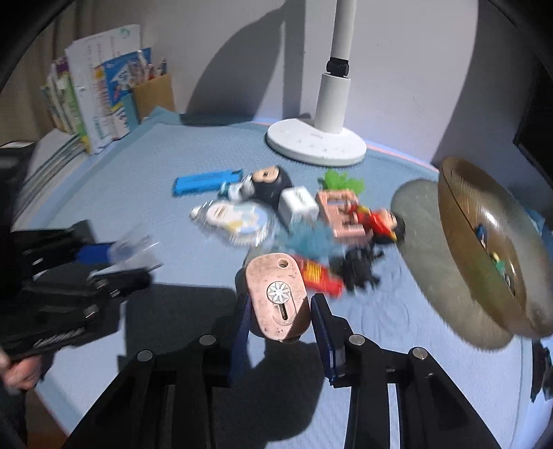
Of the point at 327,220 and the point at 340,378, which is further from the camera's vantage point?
the point at 327,220

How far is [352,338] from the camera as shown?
76 mm

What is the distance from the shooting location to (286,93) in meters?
0.334

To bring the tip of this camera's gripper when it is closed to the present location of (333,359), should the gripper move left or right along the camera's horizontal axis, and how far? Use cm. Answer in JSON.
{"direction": "right", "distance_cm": 2.0}

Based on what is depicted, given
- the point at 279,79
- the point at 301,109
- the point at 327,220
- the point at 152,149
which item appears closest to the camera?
the point at 327,220

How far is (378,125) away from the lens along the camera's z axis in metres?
0.321

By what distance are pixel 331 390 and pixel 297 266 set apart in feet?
0.287

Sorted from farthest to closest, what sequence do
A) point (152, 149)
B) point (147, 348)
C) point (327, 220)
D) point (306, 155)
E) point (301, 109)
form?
point (301, 109) > point (152, 149) > point (306, 155) > point (327, 220) > point (147, 348)

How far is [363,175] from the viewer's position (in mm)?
257

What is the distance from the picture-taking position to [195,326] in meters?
0.135

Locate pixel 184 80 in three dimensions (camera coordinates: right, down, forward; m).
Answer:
(-0.213, -0.371, 0.345)

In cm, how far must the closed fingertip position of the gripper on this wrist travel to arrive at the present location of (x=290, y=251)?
5.7

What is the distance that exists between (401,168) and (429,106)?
6.02 inches

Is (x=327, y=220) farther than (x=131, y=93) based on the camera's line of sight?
No

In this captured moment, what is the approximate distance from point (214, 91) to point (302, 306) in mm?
466

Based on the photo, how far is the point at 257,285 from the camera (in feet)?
0.391

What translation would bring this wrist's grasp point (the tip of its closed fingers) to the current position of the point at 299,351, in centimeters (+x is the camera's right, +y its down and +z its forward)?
(1.3, 3.6, 0.1)

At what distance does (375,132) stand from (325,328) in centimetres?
38.9

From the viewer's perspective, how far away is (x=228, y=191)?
19.7 centimetres

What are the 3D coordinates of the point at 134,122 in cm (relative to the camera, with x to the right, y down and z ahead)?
(-34.5, -29.2, 36.2)

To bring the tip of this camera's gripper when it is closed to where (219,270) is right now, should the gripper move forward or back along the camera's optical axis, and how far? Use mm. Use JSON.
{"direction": "forward", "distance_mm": 35}

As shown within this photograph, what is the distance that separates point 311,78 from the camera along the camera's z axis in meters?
0.297

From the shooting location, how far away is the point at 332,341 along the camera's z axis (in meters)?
0.077

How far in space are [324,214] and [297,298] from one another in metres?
0.095

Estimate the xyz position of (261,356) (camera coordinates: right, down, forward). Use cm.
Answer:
(-1.1, 7.5, 12.6)

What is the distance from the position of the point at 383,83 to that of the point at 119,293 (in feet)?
1.479

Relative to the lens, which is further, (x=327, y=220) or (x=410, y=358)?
(x=327, y=220)
